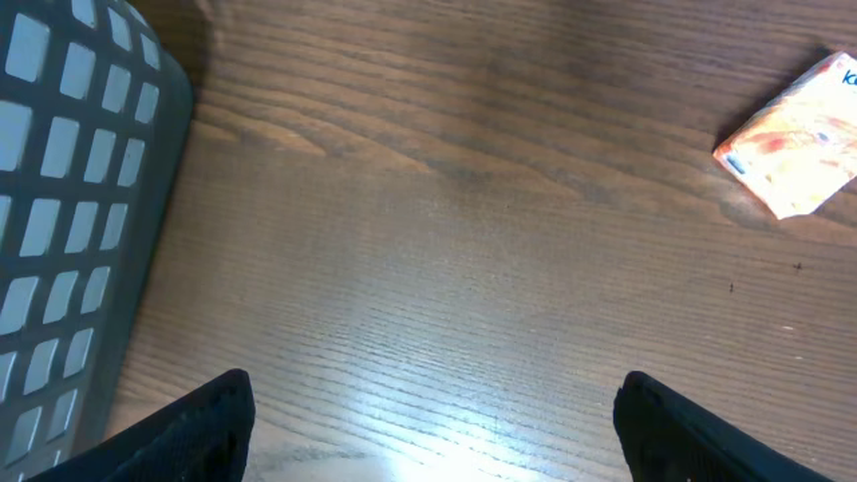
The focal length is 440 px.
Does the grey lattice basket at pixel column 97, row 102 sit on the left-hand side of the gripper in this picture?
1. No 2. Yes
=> 2.
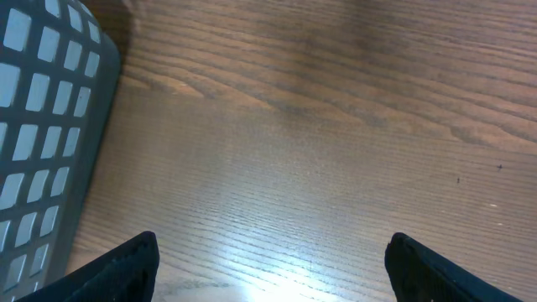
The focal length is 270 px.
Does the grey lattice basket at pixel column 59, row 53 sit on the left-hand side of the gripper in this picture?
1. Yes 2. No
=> 1.
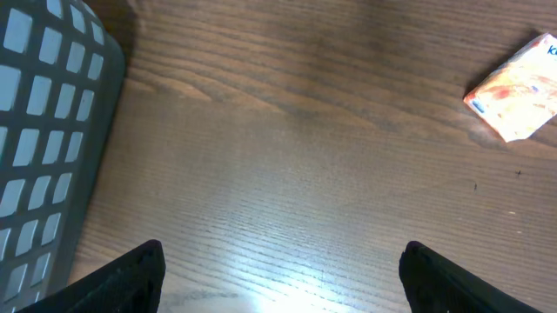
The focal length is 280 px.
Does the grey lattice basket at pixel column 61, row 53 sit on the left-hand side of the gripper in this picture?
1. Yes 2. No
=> 1.
